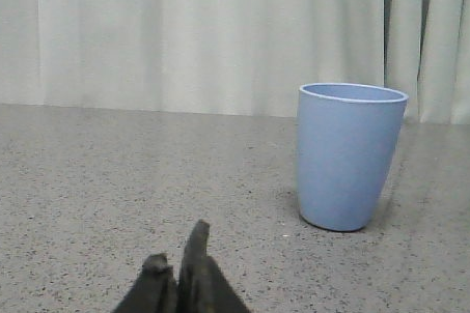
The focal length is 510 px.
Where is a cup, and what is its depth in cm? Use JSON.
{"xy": [349, 121], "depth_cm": 35.7}
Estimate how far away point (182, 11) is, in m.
0.737
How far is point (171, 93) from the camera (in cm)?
78.1
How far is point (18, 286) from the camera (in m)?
0.304
